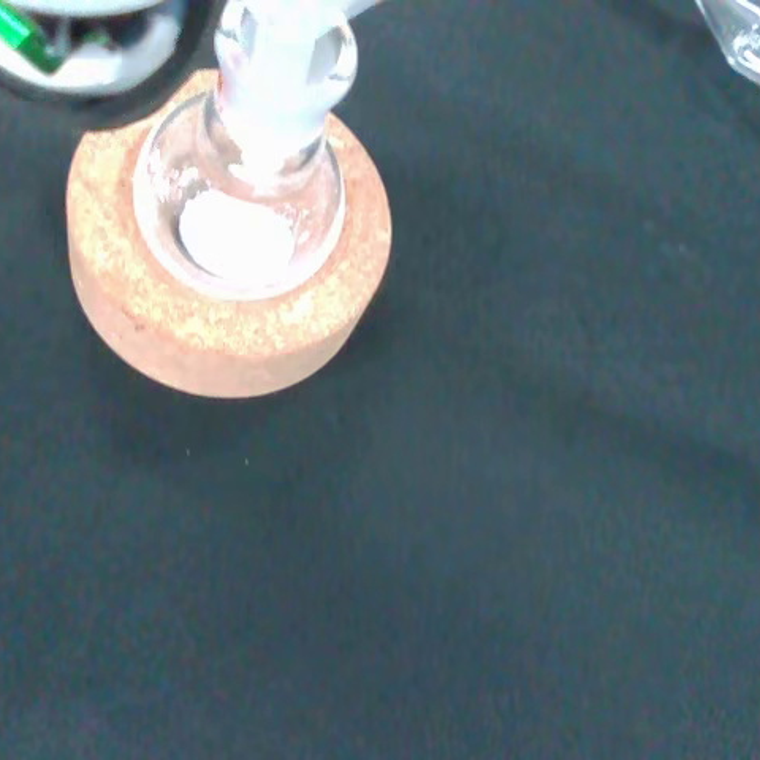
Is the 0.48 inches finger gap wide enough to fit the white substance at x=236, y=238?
nope
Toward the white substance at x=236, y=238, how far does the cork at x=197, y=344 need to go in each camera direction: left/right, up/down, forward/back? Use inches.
0.3 inches to the right, 1.0 inches up, 0.1 inches forward
